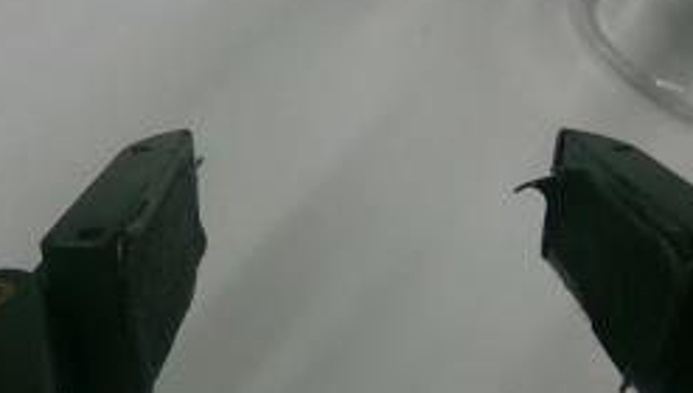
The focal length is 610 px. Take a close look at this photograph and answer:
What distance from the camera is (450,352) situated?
187 millimetres

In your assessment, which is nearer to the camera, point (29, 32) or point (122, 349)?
point (122, 349)

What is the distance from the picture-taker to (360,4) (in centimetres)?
21.3

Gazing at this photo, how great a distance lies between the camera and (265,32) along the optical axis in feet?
0.67

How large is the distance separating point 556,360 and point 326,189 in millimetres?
89

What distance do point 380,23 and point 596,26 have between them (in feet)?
0.26

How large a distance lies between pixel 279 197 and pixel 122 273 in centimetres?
12.0

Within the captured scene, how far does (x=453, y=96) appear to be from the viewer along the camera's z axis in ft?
0.69

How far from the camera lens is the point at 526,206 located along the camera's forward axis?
0.20m

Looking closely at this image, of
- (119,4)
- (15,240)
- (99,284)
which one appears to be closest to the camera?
(99,284)

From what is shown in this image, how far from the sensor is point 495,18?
218 millimetres

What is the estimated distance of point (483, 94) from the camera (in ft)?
0.69

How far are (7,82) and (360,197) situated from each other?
11.9 centimetres

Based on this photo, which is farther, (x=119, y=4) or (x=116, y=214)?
(x=119, y=4)

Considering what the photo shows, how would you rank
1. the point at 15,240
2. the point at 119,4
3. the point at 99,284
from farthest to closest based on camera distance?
the point at 119,4
the point at 15,240
the point at 99,284

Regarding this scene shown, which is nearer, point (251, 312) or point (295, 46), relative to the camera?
point (251, 312)

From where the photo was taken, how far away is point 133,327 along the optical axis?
7.5cm

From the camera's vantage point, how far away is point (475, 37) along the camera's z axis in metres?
0.22

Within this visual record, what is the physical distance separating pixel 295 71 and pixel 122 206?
132mm

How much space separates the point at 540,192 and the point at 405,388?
76mm

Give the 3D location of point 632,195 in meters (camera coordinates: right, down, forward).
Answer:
(0.040, 0.000, 0.085)

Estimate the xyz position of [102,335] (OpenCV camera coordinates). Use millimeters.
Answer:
(-30, 17, 74)

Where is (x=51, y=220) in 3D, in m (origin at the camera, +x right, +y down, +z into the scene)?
(-0.089, 0.007, 0.181)
